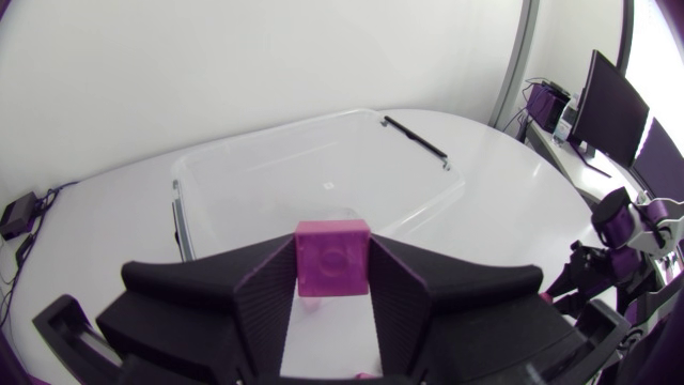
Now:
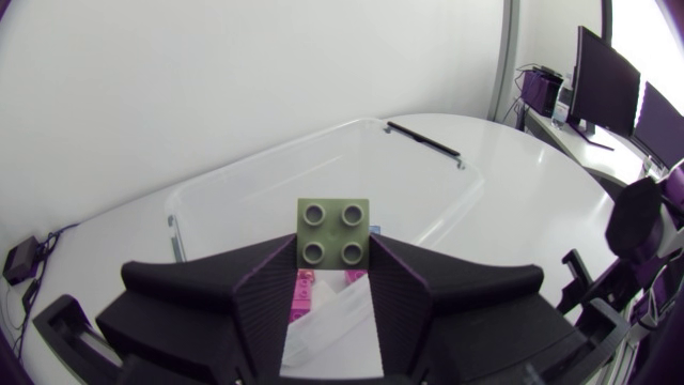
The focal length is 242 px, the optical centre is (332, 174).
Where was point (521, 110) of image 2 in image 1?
[524, 121]
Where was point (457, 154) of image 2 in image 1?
[445, 156]
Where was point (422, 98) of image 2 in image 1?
[427, 95]
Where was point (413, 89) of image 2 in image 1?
[418, 85]
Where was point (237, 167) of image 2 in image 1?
[241, 142]
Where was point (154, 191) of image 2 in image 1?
[156, 156]
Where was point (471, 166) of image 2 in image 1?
[456, 168]
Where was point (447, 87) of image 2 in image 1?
[453, 87]
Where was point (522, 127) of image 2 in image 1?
[522, 138]
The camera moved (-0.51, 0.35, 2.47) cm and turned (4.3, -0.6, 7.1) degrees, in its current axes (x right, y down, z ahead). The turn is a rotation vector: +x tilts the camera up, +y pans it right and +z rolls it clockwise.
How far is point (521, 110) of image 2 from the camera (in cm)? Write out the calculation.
Match in image 1: (524, 121)
Lens distortion: too large to triangulate
Estimated depth ≈ 103.3 cm
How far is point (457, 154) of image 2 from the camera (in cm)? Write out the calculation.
Match in image 1: (445, 156)
Lens distortion: too large to triangulate
Estimated depth ≈ 24.0 cm
